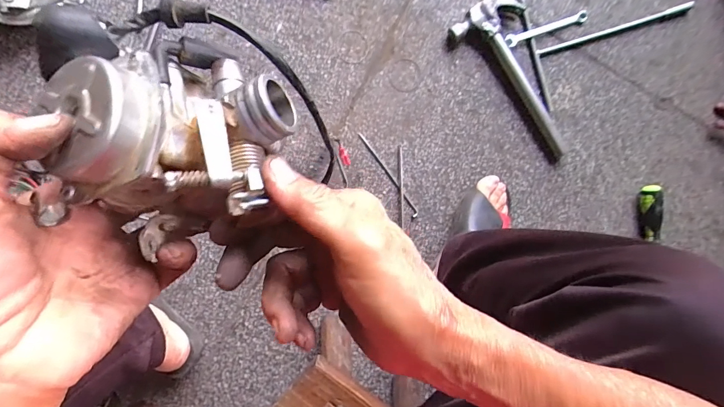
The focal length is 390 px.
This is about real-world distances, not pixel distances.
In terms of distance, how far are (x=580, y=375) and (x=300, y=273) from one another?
0.477 feet

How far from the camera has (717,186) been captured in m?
0.707

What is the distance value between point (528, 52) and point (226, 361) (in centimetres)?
71.6

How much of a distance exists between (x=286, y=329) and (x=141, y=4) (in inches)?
24.67

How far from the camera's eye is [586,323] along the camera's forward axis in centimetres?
24.6

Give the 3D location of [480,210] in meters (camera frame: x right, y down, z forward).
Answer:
(0.186, 0.011, 0.607)

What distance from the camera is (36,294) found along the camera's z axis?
0.529 feet

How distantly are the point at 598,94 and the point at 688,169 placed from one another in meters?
0.216

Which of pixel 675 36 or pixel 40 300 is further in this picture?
pixel 675 36

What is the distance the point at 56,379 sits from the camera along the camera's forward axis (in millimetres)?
159

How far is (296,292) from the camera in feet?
0.699

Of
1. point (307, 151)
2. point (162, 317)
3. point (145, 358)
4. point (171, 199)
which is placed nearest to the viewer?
point (171, 199)

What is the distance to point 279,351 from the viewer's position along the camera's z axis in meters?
0.635

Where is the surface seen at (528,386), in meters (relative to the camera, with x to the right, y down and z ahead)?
(0.076, 0.083, 0.176)

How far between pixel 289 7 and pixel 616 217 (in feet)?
2.170

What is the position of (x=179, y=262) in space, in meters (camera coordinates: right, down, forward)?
(-0.096, 0.031, 0.204)

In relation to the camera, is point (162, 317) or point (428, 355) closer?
point (428, 355)

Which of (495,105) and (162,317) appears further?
(495,105)

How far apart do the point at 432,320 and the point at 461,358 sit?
2.6cm

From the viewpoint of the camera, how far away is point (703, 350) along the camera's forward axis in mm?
204

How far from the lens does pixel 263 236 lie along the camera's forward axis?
21.2cm

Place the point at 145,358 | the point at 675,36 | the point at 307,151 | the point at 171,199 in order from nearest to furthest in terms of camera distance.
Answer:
the point at 171,199
the point at 145,358
the point at 307,151
the point at 675,36

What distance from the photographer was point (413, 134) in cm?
64.3
